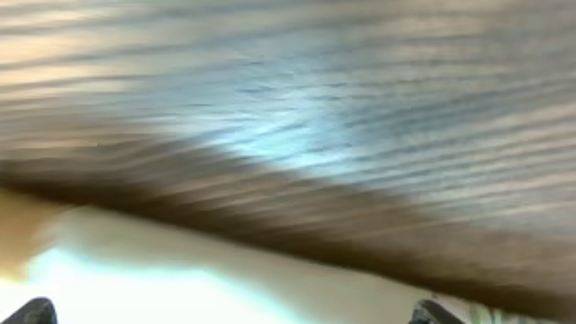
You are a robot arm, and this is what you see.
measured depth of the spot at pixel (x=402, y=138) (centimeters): 17.6
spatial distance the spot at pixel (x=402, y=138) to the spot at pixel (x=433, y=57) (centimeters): 2.6
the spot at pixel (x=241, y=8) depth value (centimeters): 15.2
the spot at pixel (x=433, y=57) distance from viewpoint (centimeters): 16.1
